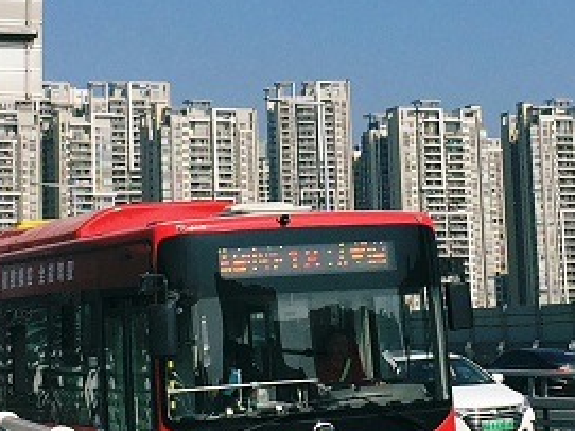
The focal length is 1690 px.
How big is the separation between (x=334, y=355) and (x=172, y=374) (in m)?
1.12

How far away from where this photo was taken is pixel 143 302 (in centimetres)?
1173

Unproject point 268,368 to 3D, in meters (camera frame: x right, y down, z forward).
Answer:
(-0.13, 1.04, 11.46)

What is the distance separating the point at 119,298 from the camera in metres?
12.1

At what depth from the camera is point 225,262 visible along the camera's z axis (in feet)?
38.2

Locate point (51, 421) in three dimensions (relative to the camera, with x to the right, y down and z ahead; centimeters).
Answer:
(-191, 167, 1371)

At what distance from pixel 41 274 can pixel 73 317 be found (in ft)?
3.13

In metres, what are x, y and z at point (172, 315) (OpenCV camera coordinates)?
(-0.75, 0.65, 11.09)

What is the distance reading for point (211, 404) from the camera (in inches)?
442

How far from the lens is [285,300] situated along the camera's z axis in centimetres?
1161

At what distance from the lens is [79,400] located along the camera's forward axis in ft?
42.6

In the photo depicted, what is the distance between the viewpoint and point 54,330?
44.6 ft

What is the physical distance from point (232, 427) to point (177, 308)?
875mm

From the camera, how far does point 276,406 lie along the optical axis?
1123 centimetres

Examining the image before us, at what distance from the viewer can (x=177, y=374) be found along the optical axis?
1132 cm

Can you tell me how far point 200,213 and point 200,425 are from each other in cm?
215

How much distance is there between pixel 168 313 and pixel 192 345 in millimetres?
425
